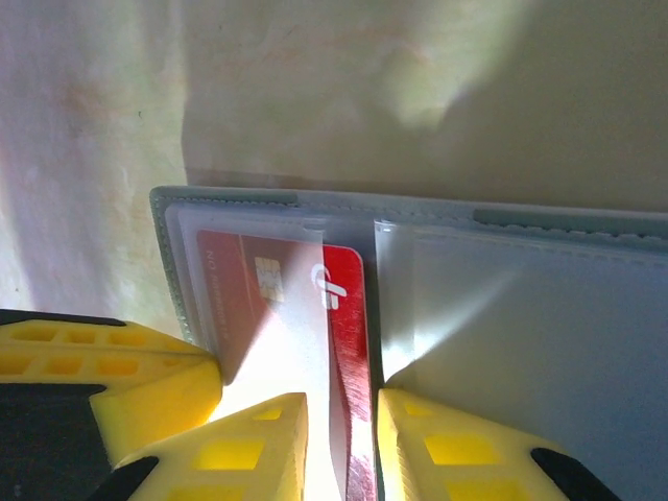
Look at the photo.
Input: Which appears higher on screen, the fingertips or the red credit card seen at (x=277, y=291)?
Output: the red credit card seen at (x=277, y=291)
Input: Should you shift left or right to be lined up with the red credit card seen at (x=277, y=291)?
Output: left
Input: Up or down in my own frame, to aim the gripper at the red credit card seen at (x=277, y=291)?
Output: up
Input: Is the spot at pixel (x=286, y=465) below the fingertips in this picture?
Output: yes
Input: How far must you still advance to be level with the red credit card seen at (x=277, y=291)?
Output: ~17mm
